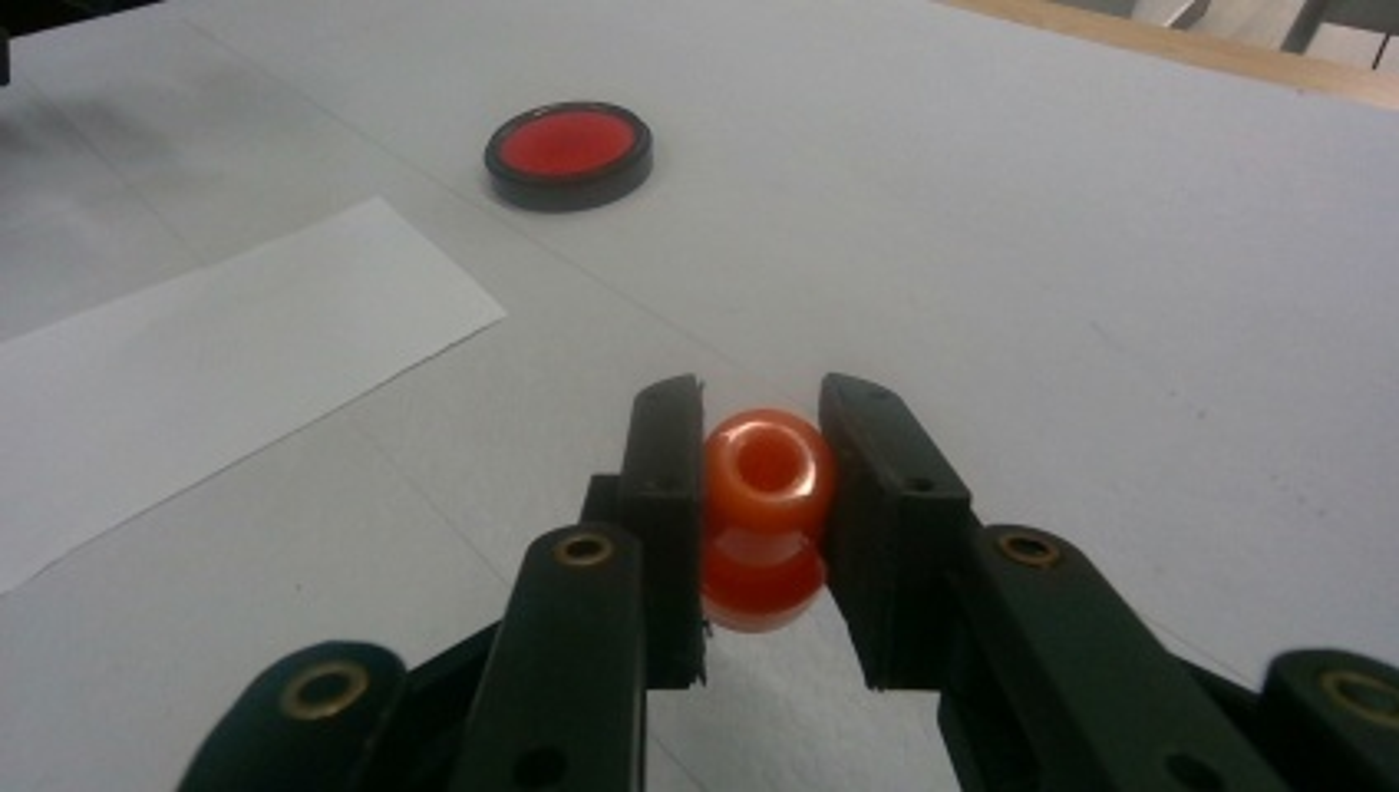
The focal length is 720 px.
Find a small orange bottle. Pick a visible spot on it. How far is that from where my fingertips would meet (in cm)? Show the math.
Where the fingertips would meet: at (754, 450), depth ≈ 11.2 cm
Small orange bottle: at (770, 466), depth ≈ 9.7 cm
Forward = object depth - fingertip depth = 9.7 - 11.2 = -1.5 cm
Right of the fingertips ≈ 0.1 cm
Down from the fingertips ≈ 0.1 cm
Total distance = √(forward² + right² + down²) = √((-1.5)² + 0.1² + 0.1²) = 1.5 cm
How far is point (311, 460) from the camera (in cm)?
20.1
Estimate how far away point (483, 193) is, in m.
0.29
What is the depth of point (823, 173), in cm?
29.0
